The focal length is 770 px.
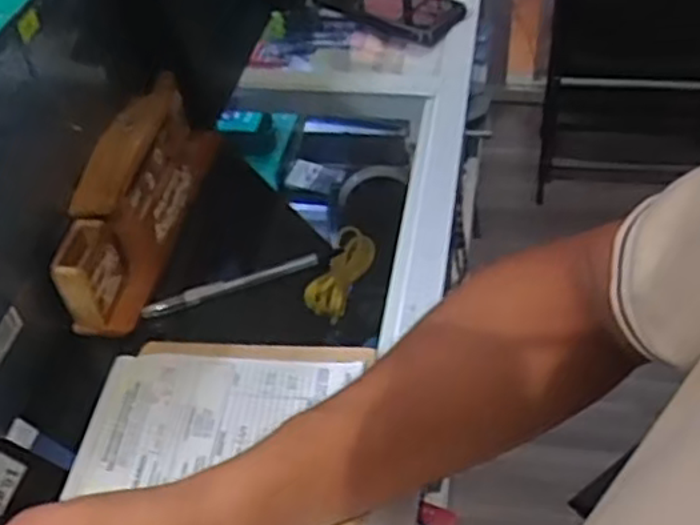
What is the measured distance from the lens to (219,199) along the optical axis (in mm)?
811

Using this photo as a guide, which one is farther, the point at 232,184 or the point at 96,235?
the point at 232,184

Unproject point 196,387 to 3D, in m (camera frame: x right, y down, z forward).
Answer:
(-0.098, 0.079, 0.492)

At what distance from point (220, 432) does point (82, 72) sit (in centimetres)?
41.7

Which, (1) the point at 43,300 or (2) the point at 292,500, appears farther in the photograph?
(1) the point at 43,300

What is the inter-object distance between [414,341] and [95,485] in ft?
0.667

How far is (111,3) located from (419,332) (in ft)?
1.473

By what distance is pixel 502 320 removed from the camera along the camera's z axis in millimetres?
410

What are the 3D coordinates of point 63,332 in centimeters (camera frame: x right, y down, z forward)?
(-20.2, 4.9, 54.3)

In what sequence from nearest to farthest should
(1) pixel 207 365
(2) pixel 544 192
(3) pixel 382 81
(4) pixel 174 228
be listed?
1. (1) pixel 207 365
2. (4) pixel 174 228
3. (3) pixel 382 81
4. (2) pixel 544 192

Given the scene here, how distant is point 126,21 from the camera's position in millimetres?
700

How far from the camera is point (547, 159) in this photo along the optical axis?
2332 mm

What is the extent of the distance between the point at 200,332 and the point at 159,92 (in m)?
0.239

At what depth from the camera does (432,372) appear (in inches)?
15.75

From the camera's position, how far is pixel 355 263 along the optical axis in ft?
2.836

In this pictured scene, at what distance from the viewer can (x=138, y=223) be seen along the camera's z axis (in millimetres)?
558

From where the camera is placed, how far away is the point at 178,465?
0.449 m

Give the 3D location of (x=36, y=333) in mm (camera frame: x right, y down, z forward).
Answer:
(-218, 50, 535)

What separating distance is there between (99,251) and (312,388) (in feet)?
0.576

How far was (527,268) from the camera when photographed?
16.80 inches

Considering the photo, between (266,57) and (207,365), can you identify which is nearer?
(207,365)

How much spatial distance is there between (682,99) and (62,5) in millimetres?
2278

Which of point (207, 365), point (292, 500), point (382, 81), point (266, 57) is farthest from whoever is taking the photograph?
point (266, 57)
